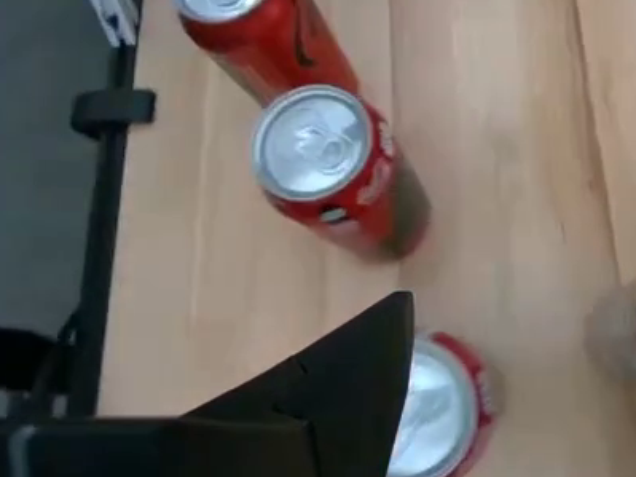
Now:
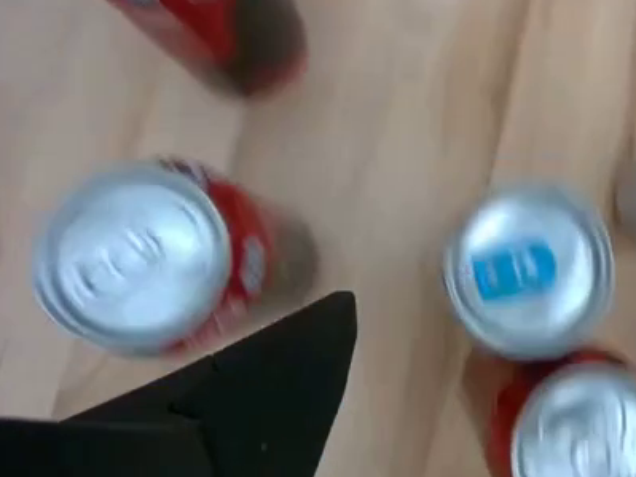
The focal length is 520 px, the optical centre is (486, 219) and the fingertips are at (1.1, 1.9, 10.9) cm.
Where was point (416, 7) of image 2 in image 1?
[500, 137]
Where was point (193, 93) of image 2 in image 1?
[355, 269]
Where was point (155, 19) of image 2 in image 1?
[339, 229]
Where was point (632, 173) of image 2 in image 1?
out of view
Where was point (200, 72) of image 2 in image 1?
[366, 254]
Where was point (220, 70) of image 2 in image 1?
[380, 247]
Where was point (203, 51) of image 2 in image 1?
[370, 238]
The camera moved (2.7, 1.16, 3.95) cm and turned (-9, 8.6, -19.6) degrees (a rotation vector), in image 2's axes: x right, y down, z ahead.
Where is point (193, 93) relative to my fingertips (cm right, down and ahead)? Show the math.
Match in image 1: (355, 269)
Lens distortion: small
Corrected for the turn = (355, 269) rotated by (9, -8.6, 19.6) degrees = (273, 126)
Shift in x = 273 - 193 = 80 px
Pixels from centre = 273 - 486 = -213 px
Depth = (focal length * move right - pixels from centre * move ahead) / shift = (520 * 2.7 - (-213) * 3.95) / 80 = (1404 - (-841.35)) / 80 = 2245.35 / 80 = 28.1 cm
Right of the camera ~ -16.0 cm
Down from the camera ~ -6.9 cm
From the fingertips = (right, down, depth) - fingertips = (-16.0, -6.9, 28.1) - (1.1, 1.9, 10.9) = (-17.1, -8.8, 17.2) cm
Between the fingers? no
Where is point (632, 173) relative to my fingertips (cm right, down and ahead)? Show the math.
Match in image 1: out of view, so can't triangulate
Estimated depth ~ 28.0 cm
Right of the camera = (x - centre x) * depth / focal length = (632 - 486) * 28.0 / 520 = 7.9 cm
Down from the camera = (y - centre y) * depth / focal length = (173 - 219) * 28.0 / 520 = -2.5 cm
From the fingertips = (right, down, depth) - fingertips = (7.9, -2.5, 28.0) - (1.1, 1.9, 10.9) = (6.8, -4.4, 17.1) cm
Between the fingers? no
